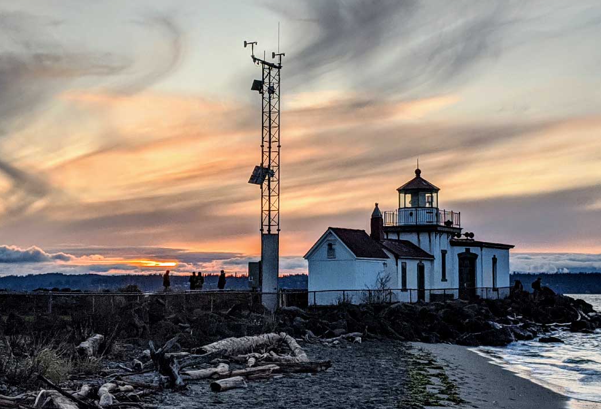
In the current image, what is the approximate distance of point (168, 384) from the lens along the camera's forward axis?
1254cm

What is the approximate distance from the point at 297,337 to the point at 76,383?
12.4m

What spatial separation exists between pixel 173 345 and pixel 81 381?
4631 millimetres

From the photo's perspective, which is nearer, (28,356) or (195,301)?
(28,356)

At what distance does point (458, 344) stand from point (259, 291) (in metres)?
9.76

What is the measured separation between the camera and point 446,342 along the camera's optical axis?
29776 millimetres

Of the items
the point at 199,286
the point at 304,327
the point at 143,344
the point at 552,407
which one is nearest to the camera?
the point at 552,407

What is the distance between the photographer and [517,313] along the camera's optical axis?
4519cm

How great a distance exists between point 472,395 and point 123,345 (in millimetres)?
9302

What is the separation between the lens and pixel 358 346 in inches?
933

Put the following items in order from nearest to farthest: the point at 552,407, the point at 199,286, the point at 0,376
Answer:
the point at 0,376 → the point at 552,407 → the point at 199,286

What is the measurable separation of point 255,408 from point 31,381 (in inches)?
149

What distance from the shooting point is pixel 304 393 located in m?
13.1

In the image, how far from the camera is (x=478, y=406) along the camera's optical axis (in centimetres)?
1308

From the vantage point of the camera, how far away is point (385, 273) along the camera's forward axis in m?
38.9

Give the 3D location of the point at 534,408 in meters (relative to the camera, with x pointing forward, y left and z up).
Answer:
(13.82, -4.92, -4.29)

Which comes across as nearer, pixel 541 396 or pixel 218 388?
pixel 218 388

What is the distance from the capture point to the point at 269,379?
14555 millimetres

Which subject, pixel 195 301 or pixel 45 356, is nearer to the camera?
pixel 45 356

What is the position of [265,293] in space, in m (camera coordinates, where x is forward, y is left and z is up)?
(30.12, 1.56, -4.05)

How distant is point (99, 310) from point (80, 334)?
17.9 feet

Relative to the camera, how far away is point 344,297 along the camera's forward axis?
35.7 m

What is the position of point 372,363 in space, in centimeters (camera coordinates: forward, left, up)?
(1897, -208, -456)
